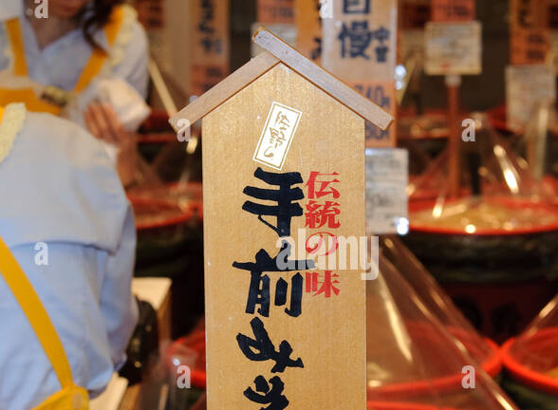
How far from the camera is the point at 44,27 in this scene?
11.6 feet

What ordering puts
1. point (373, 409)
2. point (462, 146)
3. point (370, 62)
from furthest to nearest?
1. point (462, 146)
2. point (370, 62)
3. point (373, 409)

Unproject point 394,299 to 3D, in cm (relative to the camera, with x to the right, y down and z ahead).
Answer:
(26, 22, 263)

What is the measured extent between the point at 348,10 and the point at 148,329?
1.02 meters

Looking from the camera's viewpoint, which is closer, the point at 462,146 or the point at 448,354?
the point at 448,354

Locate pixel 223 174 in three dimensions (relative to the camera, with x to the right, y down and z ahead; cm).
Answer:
(-6, -4, 136)

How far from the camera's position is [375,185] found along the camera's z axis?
2.78 m

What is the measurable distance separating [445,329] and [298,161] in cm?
142

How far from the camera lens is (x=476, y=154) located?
4.99 m

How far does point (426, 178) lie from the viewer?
5124mm

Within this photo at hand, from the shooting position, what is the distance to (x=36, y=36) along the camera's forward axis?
3567mm

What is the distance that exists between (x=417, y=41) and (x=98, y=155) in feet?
18.0

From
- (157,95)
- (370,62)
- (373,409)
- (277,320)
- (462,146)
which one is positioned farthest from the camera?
(157,95)

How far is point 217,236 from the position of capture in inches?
53.4

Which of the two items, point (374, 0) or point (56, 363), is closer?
point (56, 363)

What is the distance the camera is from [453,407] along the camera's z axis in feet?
8.16

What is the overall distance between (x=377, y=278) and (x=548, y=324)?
953mm

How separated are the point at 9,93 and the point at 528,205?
2.29m

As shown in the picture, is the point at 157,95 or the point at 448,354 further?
the point at 157,95

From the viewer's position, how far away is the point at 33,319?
188cm

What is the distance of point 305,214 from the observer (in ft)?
4.45

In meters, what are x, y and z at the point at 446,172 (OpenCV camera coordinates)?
(0.71, -0.14, 4.92)

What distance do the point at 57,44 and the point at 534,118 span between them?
2970 mm
